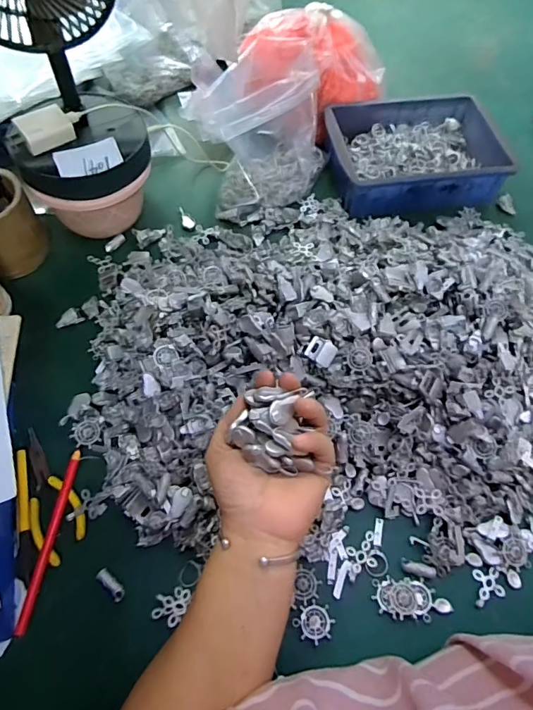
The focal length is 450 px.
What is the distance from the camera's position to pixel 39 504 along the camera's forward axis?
0.441m

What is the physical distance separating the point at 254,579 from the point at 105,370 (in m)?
0.292

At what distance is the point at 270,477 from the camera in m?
0.319

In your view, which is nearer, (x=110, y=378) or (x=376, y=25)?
(x=110, y=378)

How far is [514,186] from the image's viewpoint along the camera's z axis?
0.688m

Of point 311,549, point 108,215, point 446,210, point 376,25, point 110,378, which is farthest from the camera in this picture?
point 376,25

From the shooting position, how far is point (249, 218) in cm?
63.5

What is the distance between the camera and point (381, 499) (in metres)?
0.442

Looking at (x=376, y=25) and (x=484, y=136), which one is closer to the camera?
(x=484, y=136)

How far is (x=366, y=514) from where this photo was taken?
1.454ft

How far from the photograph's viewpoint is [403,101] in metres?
0.674

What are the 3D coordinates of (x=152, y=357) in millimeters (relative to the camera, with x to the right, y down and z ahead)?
(-117, 3, 459)

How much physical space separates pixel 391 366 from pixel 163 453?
0.243m

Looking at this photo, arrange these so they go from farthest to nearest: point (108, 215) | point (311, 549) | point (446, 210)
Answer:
point (446, 210), point (108, 215), point (311, 549)

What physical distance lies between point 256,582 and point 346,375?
0.741 ft

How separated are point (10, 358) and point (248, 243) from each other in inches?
12.58

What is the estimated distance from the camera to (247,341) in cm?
46.3

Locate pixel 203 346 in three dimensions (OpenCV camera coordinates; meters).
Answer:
(-0.065, -0.008, 0.461)

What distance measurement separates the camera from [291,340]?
18.17 inches

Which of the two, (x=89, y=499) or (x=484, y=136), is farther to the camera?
(x=484, y=136)

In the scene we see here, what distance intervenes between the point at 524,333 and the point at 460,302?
74 millimetres

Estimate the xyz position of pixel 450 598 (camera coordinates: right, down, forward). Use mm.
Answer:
(167, 222, 407)

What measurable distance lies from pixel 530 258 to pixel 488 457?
0.303 m
